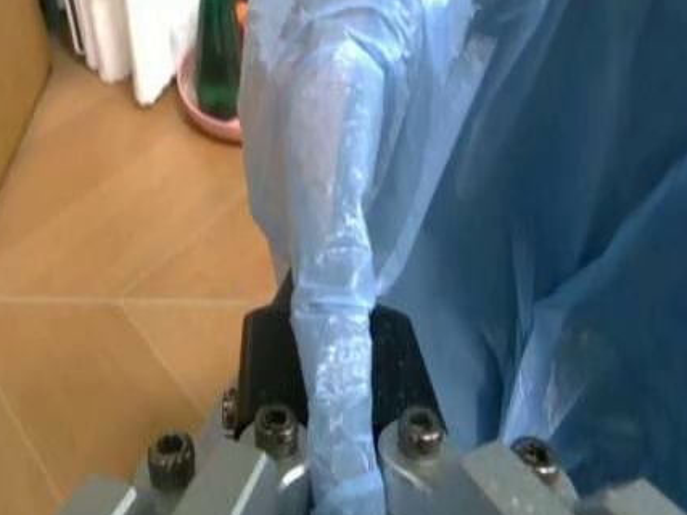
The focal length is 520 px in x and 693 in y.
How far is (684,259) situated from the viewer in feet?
0.75

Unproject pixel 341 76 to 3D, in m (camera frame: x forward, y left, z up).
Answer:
(0.103, 0.001, 0.026)

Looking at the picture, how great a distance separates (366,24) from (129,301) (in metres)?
0.52

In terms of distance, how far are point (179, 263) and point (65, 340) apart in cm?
14.5

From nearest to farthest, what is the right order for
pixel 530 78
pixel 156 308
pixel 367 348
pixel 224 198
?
pixel 367 348 < pixel 530 78 < pixel 156 308 < pixel 224 198

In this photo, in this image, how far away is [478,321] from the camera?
276mm

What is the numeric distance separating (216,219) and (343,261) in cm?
57.4

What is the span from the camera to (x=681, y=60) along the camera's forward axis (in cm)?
19.3

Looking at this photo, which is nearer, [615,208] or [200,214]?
[615,208]

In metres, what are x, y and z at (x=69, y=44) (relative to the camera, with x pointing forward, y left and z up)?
(0.813, 0.450, 0.265)

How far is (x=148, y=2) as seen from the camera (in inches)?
27.13

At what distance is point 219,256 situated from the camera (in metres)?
0.62

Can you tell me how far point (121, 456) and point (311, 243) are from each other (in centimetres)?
45.0

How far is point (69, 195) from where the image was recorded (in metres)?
0.64

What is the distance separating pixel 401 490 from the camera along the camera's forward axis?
8.9 centimetres

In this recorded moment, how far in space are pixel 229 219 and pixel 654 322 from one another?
49.8cm

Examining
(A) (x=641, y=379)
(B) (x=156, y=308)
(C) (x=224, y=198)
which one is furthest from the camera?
(C) (x=224, y=198)

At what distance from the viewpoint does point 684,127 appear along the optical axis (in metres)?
0.21

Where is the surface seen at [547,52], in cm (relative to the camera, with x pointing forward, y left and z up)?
(20.3, -7.3, 5.6)

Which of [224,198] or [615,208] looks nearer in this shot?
[615,208]

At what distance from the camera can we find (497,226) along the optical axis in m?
0.25

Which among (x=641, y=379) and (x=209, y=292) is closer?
(x=641, y=379)

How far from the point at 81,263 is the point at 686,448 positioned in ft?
1.90
